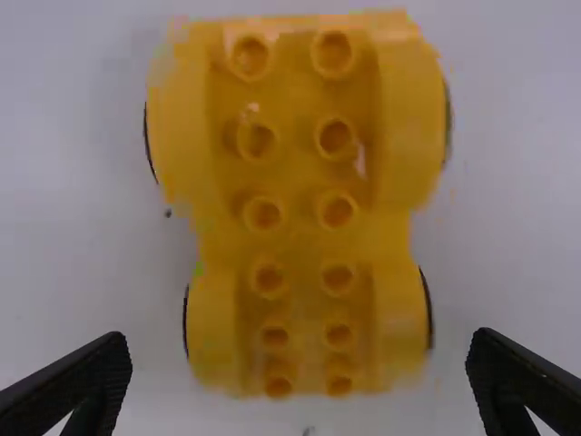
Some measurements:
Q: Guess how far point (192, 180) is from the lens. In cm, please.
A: Maybe 7.1 centimeters.
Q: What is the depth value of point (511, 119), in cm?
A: Estimated at 9.4 centimeters.
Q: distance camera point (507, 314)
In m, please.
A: Close to 0.114 meters.
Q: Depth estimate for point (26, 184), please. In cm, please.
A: Looks like 10.1 centimeters.
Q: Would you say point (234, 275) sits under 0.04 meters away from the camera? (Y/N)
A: N
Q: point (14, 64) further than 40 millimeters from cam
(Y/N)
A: Y
